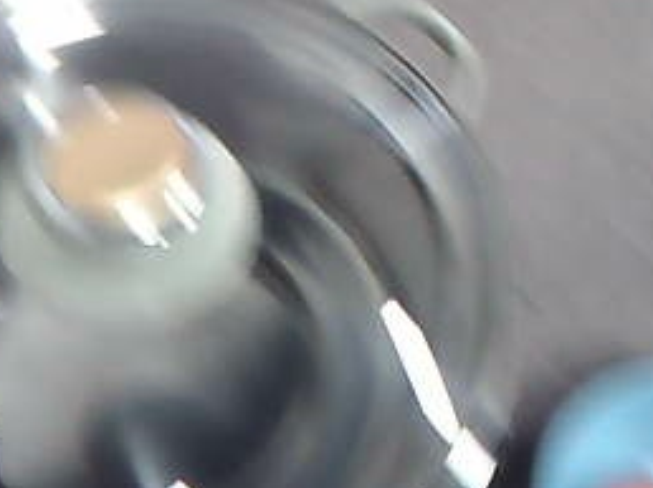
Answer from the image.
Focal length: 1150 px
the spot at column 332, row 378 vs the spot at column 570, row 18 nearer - The spot at column 332, row 378.
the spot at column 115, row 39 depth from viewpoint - 409 millimetres.
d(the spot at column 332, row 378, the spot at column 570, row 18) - 254 millimetres.
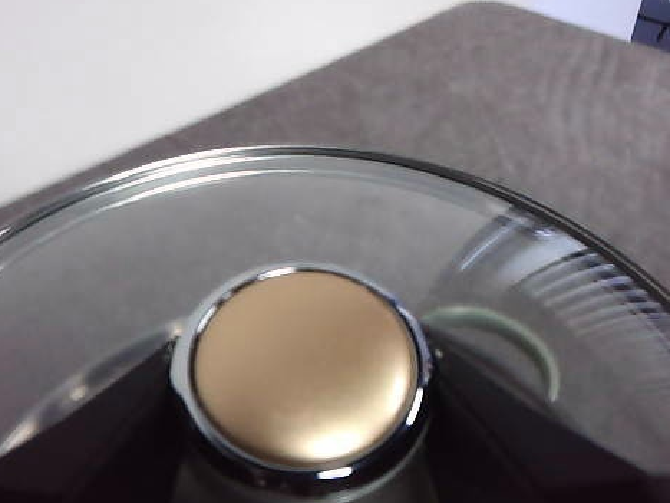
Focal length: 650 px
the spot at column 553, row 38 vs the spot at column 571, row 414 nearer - The spot at column 571, row 414.
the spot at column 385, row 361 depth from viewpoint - 99 millimetres.
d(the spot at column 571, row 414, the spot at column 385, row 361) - 71 millimetres.
